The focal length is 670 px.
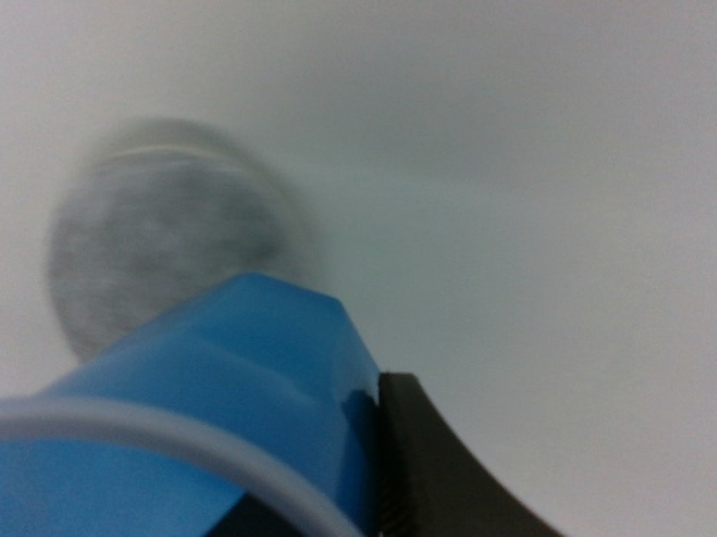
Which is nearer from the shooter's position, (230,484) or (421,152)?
(230,484)

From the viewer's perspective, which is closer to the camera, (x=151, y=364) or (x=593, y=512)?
(x=151, y=364)

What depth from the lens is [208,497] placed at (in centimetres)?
14.2

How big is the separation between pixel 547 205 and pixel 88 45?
0.135 m

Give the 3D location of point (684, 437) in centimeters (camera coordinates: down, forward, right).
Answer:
(4.7, 19.2, 9.1)

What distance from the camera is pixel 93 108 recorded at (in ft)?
0.625

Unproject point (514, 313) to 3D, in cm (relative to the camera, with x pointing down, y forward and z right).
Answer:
(1.3, 19.2, 4.4)

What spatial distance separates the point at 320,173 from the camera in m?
0.188

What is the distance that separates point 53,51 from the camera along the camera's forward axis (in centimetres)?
19.0

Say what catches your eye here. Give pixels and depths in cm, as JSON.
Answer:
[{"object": "mat", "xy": [157, 237], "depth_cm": 19.1}, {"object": "cup", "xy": [239, 390], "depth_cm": 15.9}]

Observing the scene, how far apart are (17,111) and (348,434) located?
0.150 metres

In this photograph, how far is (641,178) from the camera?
182mm

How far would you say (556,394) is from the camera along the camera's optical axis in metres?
0.194

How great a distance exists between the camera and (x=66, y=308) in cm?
19.9

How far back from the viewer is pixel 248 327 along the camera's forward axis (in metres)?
0.182

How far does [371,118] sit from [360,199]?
22mm
